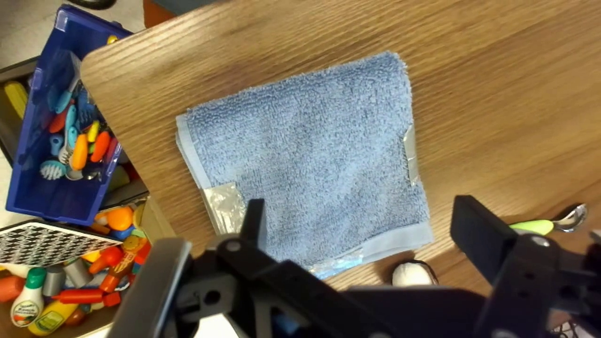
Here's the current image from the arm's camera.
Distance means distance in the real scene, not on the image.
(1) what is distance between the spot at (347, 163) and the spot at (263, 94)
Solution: 0.079 metres
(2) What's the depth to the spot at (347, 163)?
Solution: 0.254 metres
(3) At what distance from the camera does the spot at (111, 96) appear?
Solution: 0.234 metres
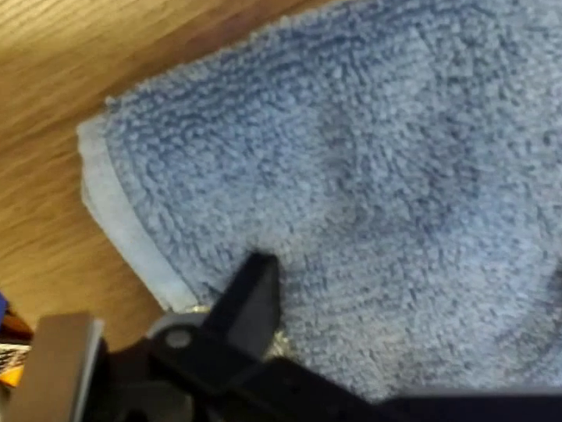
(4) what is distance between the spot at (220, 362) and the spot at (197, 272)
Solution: 0.049 metres
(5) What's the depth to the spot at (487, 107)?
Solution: 0.130 metres
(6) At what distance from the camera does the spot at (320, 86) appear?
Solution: 0.131 metres
